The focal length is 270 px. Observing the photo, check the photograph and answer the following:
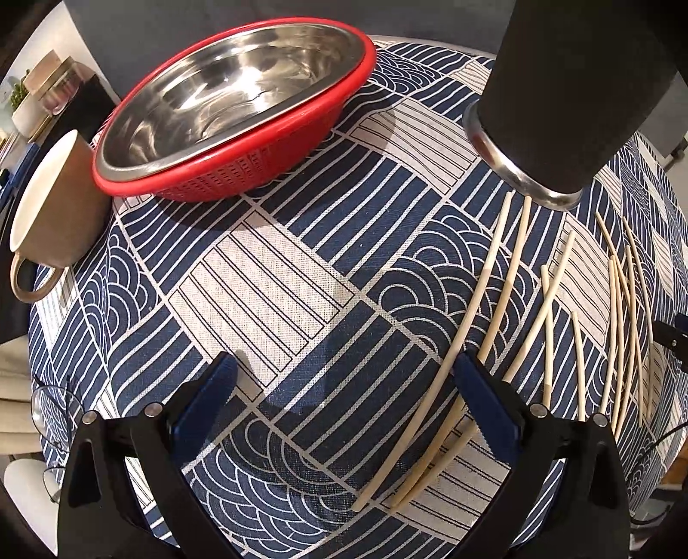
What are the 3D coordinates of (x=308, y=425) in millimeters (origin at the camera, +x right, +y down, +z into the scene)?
(-15, 66, 106)

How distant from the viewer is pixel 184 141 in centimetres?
14.1

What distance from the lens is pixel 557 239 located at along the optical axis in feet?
0.433

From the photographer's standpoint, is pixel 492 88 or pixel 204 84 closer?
pixel 492 88

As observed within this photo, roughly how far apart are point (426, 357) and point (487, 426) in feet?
0.152

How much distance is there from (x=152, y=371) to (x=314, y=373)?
0.092 m

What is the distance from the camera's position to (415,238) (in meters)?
0.132

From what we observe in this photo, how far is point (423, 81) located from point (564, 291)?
0.205 metres

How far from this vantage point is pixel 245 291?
12.5 cm

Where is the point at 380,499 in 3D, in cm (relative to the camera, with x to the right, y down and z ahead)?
(1.8, 10.4, 9.3)

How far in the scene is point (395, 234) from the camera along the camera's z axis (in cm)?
13.3

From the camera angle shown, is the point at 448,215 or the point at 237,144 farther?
the point at 448,215

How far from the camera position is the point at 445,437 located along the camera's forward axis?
0.329ft

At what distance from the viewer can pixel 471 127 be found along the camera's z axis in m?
0.155

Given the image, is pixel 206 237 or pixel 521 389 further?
pixel 206 237

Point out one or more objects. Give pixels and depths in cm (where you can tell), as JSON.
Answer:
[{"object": "scattered chopsticks", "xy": [549, 337], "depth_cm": 11.2}, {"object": "blue-and-white patterned cloth", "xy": [300, 275], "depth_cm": 12.7}, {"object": "mug", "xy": [55, 202]}, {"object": "black tumbler", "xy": [571, 86]}, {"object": "steel bowl", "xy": [232, 86], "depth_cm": 14.8}, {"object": "red colander", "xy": [241, 181], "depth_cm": 11.4}]

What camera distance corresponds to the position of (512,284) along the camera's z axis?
0.402 feet

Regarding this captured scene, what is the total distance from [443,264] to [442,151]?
0.270ft
